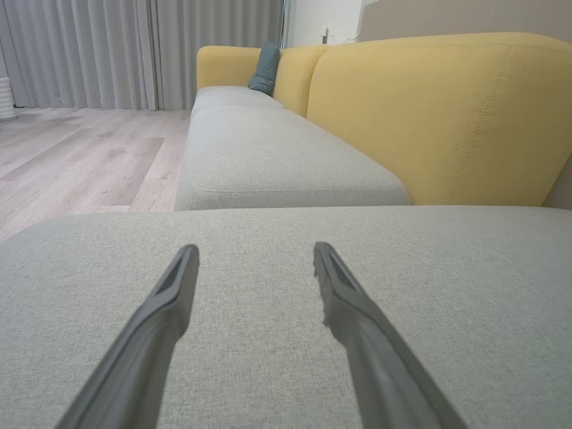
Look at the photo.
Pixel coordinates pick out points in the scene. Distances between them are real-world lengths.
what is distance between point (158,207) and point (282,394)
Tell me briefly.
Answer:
1.144 m
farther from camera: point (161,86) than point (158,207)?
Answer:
yes
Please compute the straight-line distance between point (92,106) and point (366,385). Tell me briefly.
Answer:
Close to 4.057 m.
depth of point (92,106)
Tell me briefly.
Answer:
Looks like 3.176 m.
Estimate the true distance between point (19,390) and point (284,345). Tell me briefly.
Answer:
0.195 m
